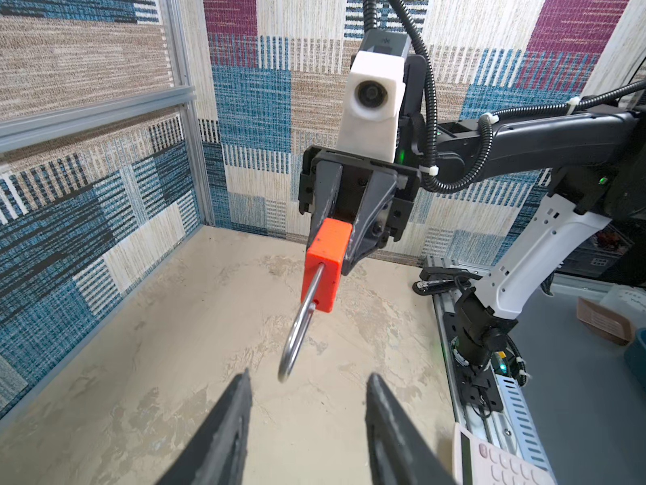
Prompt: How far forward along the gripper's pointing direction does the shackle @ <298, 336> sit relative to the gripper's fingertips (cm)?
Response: 3.5 centimeters in the pointing direction.

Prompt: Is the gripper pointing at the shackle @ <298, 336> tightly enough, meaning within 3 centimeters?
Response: Yes

